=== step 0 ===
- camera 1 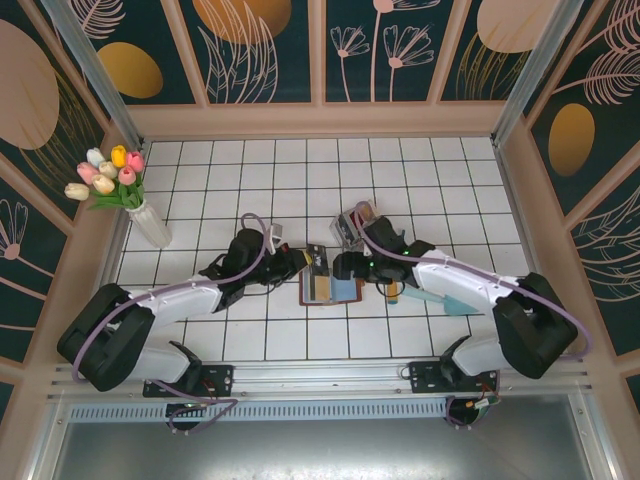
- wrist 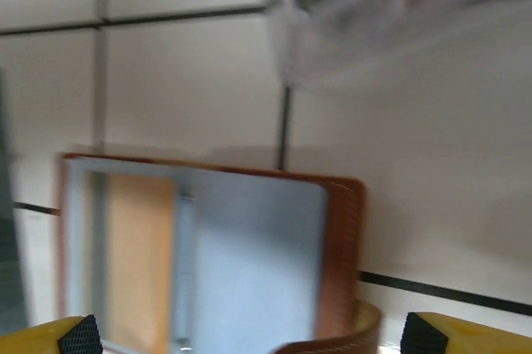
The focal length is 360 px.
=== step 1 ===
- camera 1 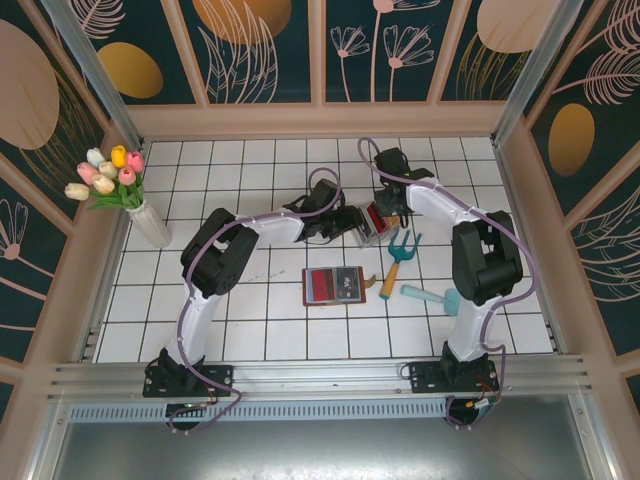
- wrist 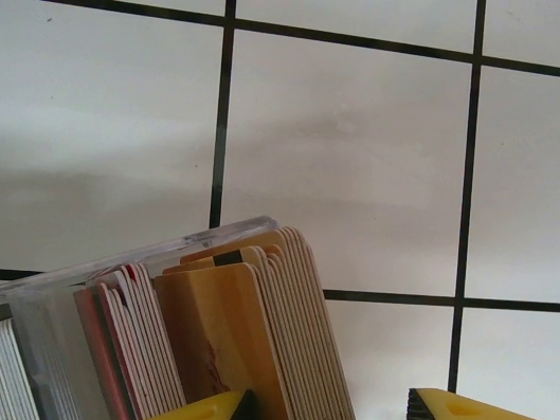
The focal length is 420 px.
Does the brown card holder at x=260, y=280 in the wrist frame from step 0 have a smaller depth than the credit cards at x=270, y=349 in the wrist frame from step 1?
No
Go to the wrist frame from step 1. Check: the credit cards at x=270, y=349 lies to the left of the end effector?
Yes
